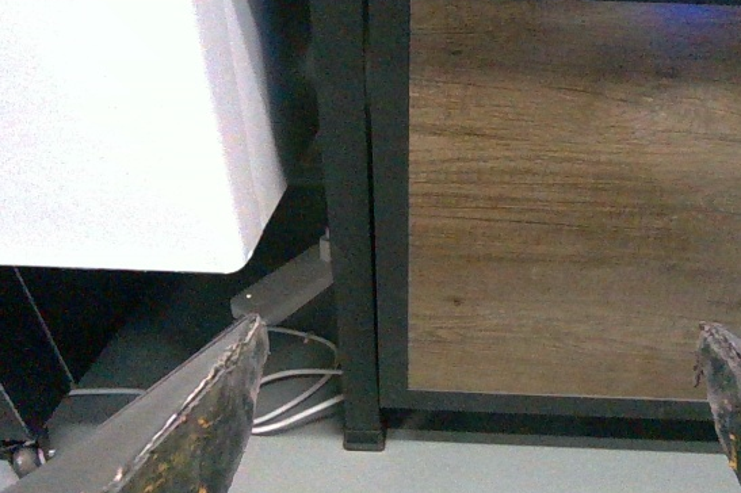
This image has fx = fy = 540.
Is the brown wood board @ x=610, y=190 to the gripper's left or to its right?
Right.
Distance from the jaw tips to the brown wood board @ x=610, y=190 along the approach axis in cm?
About 31.3 centimetres.
